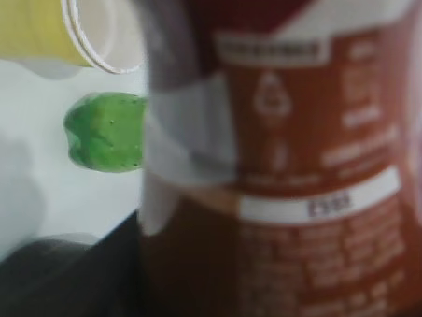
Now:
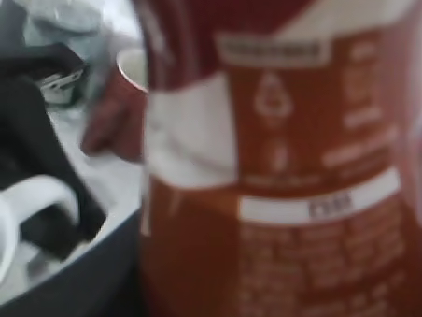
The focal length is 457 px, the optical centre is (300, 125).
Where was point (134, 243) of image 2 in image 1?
on the gripper
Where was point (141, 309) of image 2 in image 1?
on the gripper
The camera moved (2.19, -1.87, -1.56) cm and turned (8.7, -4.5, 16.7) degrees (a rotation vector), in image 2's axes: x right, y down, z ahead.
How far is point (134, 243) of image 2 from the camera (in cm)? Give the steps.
In image 1: it moves with the camera, so can't triangulate
Estimated depth ≈ 8.9 cm
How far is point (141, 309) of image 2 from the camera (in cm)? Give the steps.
In image 1: it moves with the camera, so can't triangulate
Estimated depth ≈ 8.7 cm
